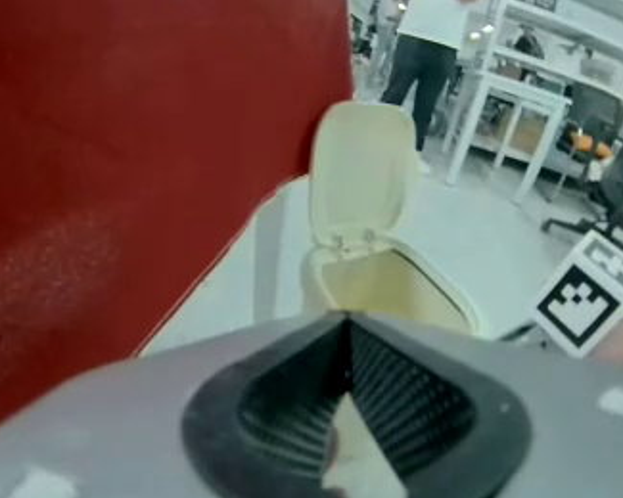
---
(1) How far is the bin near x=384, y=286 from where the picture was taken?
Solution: 0.534 metres.
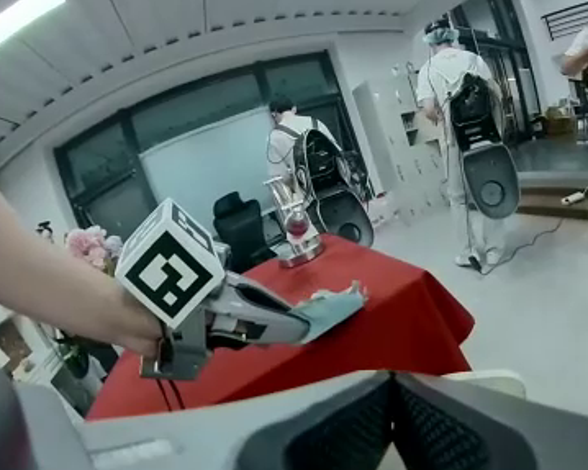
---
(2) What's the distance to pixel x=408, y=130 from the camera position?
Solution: 2.645 metres.
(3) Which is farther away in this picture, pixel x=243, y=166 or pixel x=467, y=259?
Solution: Pixel x=243, y=166.
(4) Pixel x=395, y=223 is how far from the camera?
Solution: 3.012 metres.
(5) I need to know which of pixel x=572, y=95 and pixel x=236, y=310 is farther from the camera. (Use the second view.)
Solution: Pixel x=572, y=95.
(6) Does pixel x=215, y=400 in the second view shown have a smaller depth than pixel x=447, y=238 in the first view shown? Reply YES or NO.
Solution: YES.
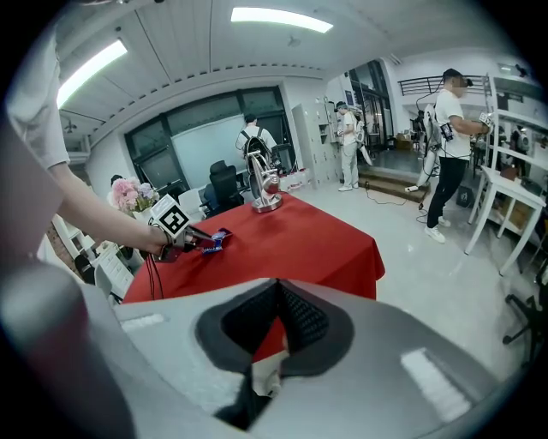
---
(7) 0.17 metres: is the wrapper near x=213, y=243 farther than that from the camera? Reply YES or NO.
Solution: YES.
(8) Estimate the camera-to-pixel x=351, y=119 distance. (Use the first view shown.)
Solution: 0.341 metres.
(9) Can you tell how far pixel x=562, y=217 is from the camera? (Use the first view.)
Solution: 1.606 metres.
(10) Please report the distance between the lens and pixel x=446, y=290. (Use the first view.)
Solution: 0.445 metres.
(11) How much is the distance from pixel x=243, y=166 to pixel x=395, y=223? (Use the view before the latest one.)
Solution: 2.021 metres.
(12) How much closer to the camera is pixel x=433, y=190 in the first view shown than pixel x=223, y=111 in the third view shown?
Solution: 0.560 metres.
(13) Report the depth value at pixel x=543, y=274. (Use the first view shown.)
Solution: 1.121 metres.
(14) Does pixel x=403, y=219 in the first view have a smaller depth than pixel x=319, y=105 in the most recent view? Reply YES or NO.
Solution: YES.
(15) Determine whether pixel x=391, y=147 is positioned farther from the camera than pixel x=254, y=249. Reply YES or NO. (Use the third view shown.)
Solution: YES.
